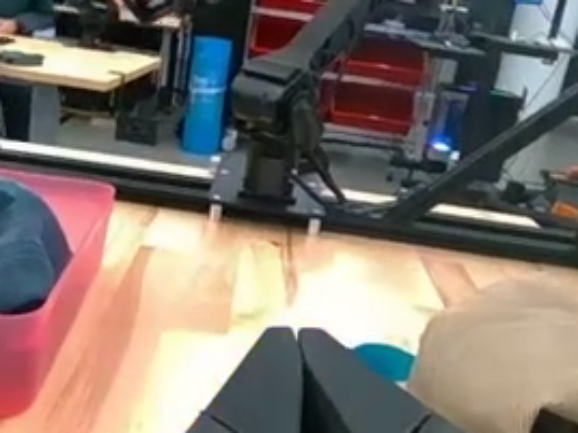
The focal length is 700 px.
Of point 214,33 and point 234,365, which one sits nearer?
point 234,365

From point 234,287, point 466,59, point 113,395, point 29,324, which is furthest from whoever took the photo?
point 466,59

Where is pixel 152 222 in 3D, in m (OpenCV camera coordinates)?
(-0.144, 0.007, 0.722)

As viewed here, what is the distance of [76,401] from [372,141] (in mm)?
4427

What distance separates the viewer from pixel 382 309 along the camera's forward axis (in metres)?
0.61

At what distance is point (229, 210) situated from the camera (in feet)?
2.49

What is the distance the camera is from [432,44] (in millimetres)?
4415

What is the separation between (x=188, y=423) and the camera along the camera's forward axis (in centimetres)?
40.7

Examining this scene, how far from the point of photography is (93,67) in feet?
7.10

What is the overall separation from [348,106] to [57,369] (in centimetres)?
439.5

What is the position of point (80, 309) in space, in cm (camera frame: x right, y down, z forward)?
(-15.6, 7.0, 51.0)

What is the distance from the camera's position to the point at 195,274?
0.61 metres

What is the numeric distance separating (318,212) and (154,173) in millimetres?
203

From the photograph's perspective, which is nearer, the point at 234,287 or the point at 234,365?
the point at 234,365

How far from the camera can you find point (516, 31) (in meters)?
4.54

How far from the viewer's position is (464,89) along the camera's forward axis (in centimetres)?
448.0

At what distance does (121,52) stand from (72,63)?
0.51 metres

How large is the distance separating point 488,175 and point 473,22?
4.14m

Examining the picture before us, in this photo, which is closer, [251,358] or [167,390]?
[251,358]

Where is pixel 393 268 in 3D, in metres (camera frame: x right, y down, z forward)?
(0.103, 0.053, 0.712)

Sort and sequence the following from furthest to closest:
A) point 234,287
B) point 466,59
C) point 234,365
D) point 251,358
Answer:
point 466,59 → point 234,287 → point 234,365 → point 251,358

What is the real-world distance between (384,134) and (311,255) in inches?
162.27

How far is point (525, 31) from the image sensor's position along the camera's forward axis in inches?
178.30
